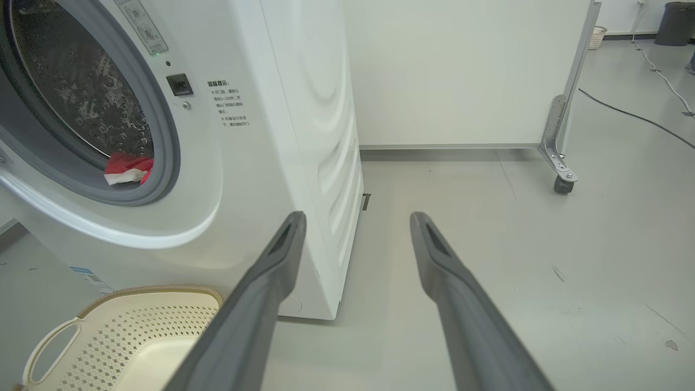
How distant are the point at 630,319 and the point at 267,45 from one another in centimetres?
72.0

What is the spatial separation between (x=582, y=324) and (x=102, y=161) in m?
0.897

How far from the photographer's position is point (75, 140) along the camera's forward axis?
434mm

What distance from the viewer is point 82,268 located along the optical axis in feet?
1.738

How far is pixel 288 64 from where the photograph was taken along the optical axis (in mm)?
300

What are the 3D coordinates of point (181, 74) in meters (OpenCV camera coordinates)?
(-0.163, -0.138, 0.261)

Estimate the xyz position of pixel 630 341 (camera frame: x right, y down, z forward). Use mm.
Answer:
(491, 222, 421)

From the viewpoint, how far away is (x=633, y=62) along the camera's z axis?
5.156 ft

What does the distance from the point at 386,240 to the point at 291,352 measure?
0.337 m

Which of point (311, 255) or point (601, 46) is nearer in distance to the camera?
point (311, 255)

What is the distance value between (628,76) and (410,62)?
160.2 centimetres

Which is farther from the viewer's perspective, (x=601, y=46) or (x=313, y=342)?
(x=601, y=46)

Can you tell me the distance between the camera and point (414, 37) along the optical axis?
674 millimetres

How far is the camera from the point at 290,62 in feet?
1.004

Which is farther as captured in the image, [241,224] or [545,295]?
[545,295]

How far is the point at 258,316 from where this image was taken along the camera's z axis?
0.215 feet

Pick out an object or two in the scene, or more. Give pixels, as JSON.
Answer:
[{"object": "dark cable", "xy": [636, 116]}]

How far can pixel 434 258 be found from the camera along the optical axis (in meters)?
0.086
